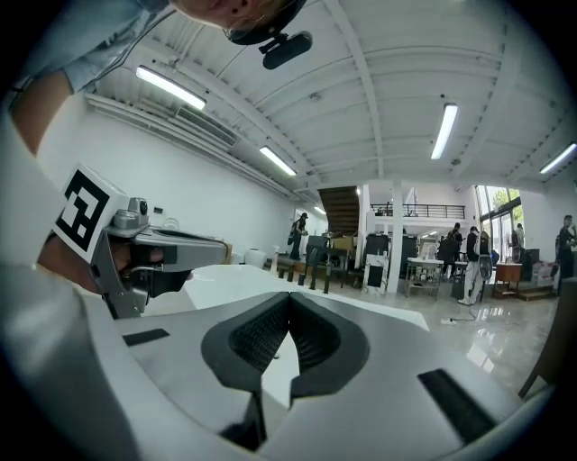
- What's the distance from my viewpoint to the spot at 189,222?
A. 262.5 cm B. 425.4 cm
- A
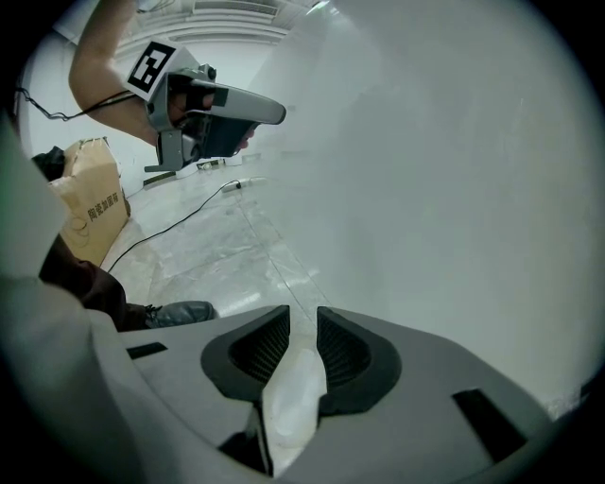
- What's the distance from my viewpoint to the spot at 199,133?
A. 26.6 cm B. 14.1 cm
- B
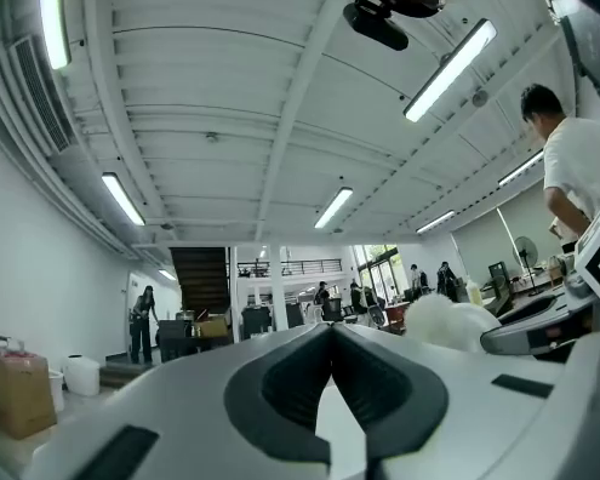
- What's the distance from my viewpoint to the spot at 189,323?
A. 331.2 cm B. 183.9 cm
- A
